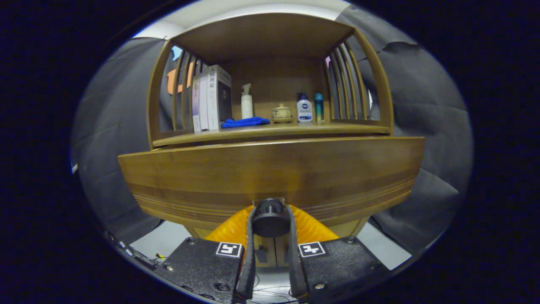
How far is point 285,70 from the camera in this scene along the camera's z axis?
47.8 centimetres

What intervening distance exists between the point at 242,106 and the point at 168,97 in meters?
0.817

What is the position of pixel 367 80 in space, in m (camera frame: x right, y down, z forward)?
(0.657, -0.596, 0.624)

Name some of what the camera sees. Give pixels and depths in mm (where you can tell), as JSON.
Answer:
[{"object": "wooden drawer", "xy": [270, 177]}, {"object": "white pump bottle", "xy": [247, 101], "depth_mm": 476}, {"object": "blue cloth", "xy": [244, 122], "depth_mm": 415}, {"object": "table", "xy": [270, 131], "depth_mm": 205}, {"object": "small lidded pot", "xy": [282, 113], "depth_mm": 461}, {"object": "round drawer knob", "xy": [270, 218]}]

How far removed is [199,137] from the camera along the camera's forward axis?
210 millimetres

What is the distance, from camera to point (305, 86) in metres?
0.499

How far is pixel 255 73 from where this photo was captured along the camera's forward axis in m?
0.481

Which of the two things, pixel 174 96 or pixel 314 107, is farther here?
pixel 314 107

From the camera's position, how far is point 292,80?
1.614 feet

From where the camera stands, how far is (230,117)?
50.9cm

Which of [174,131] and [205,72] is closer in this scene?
[174,131]

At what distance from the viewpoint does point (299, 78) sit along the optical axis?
0.489m

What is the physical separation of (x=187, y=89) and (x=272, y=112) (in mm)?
328

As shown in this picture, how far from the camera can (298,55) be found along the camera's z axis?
0.434m

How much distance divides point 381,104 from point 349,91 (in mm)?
185

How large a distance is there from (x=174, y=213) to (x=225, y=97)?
45.5 centimetres

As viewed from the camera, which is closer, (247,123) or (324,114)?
(247,123)

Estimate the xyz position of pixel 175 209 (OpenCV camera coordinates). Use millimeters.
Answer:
(-152, 98, 151)
